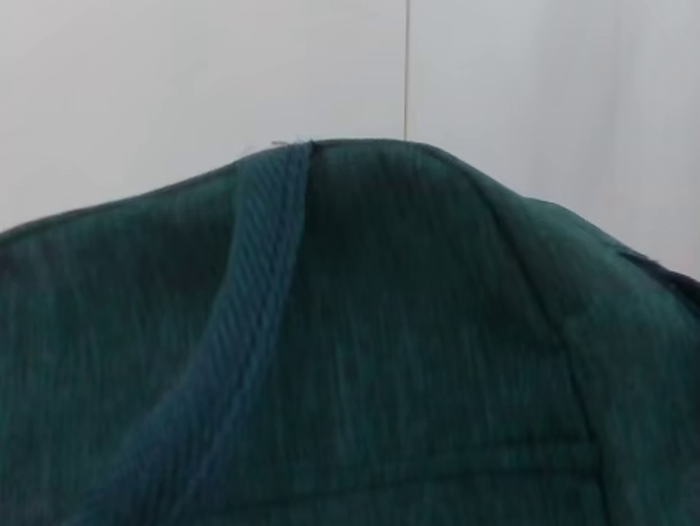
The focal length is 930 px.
Please compare the spot at pixel (570, 45) and the spot at pixel (667, 138) and say which is nearer to the camera. Reply in plain English.
Should be the spot at pixel (570, 45).
i need the depth for the spot at pixel (618, 60)
Reply in plain English.
Maybe 95.5 centimeters.
Tell me the distance between the camera and the spot at pixel (39, 29). Reply in plain English.
45.7 centimeters, roughly.
What distance is the spot at pixel (385, 77) from the camera at? Reply in plain English.
The spot at pixel (385, 77) sits about 66.1 centimeters away.
Is the spot at pixel (173, 105) farther from the camera than the spot at pixel (454, 54)? Write 1 for yes and 0 for no.
0
